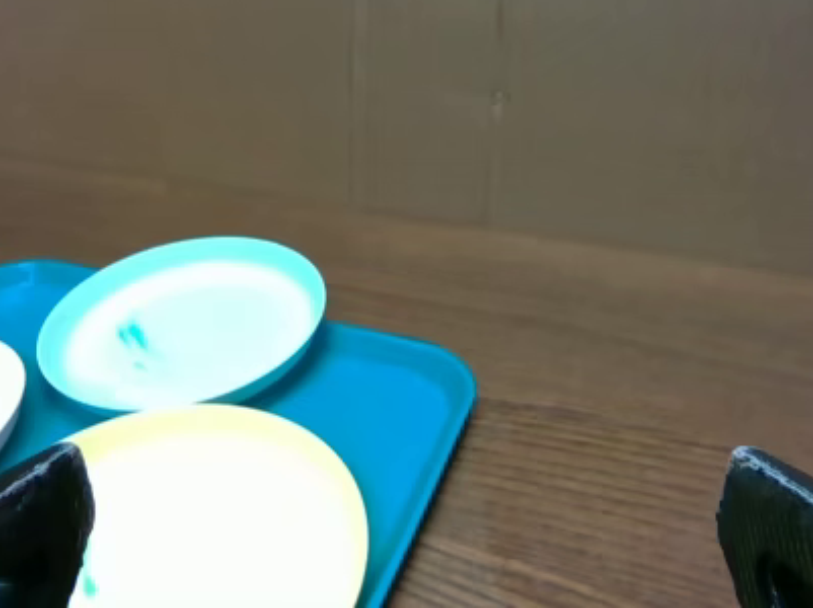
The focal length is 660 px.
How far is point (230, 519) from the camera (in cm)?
31.7
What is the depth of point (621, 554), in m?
0.302
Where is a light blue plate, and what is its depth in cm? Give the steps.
Position in the image: (185, 327)
Edges: (40, 335), (323, 311)
Size in the image = √((323 − 40)² + (335 − 311)²) = 284 px
Actual size ≈ 18.2 cm
Depth = focal length × actual size / size in the image = 660 × 18.2 / 284 = 42.3 cm
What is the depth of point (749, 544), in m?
0.087
